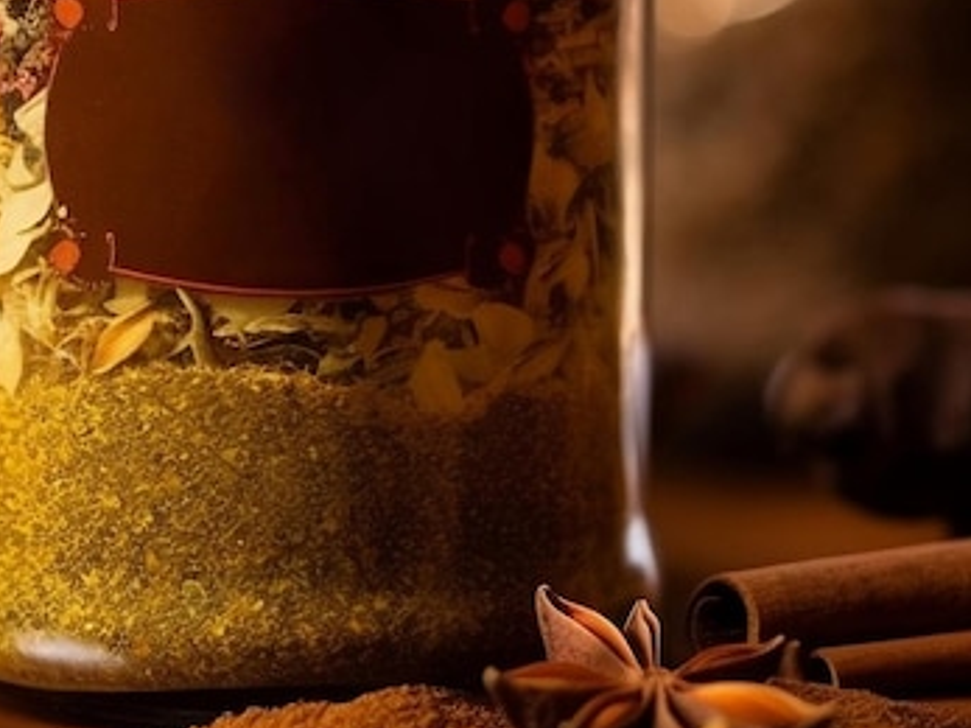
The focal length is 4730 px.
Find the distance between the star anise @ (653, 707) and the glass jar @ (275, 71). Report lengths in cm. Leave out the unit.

6.9

